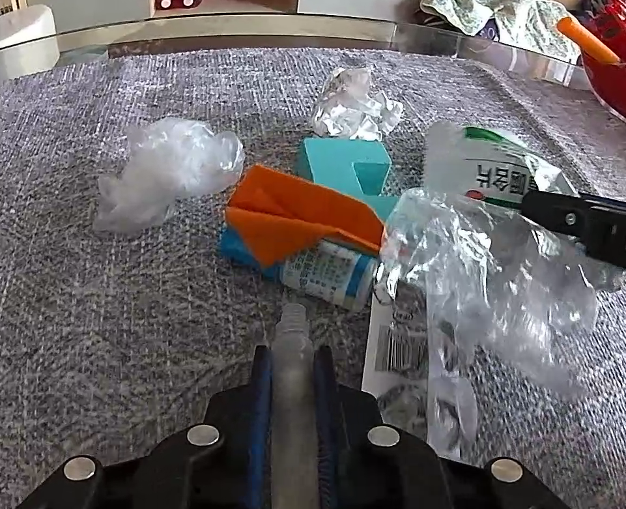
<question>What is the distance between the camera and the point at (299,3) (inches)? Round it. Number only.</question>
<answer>47</answer>
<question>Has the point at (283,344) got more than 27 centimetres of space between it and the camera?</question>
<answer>No.</answer>
